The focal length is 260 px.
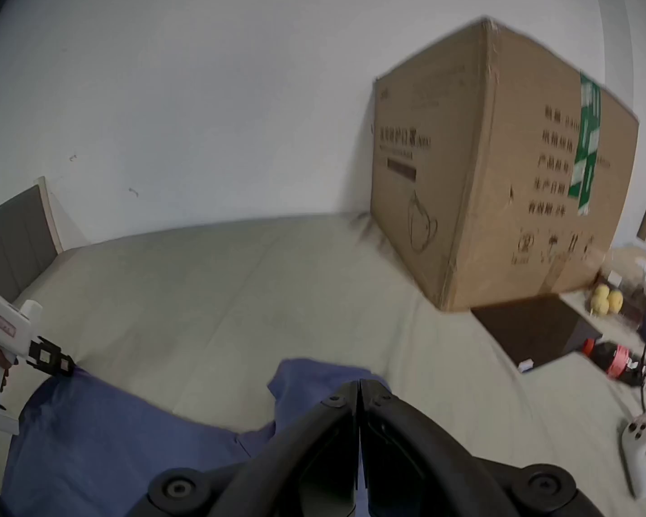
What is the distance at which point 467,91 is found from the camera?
0.286m

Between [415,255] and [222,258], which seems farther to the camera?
[222,258]

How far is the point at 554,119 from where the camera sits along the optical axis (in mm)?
252

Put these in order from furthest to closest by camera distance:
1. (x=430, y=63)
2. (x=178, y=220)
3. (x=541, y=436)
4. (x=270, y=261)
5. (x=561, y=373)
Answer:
(x=178, y=220), (x=270, y=261), (x=430, y=63), (x=561, y=373), (x=541, y=436)

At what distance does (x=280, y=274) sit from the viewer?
1.846 ft

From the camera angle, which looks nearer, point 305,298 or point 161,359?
point 161,359

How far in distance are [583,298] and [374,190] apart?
0.738m

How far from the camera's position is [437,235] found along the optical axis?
0.433 metres

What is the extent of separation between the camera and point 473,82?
0.267 m

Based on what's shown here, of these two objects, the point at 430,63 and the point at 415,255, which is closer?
the point at 430,63

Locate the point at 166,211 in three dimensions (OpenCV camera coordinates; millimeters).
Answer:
(-618, -186, 890)

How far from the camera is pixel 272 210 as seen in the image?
0.932 metres

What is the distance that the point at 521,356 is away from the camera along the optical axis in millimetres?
302

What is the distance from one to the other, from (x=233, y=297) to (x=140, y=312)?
0.701ft

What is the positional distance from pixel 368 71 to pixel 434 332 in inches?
33.17

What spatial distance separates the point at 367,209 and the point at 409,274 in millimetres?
477

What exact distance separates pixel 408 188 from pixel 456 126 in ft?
0.759

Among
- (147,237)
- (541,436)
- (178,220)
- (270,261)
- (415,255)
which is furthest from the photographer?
(178,220)

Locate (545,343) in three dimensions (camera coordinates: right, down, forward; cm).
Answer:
(38.2, 14.6, 31.3)

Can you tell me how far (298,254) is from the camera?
64.8 cm

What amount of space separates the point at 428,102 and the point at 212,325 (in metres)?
0.573

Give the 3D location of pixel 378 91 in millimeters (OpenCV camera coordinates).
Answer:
(163, -558, 728)

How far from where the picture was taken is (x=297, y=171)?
2.888ft
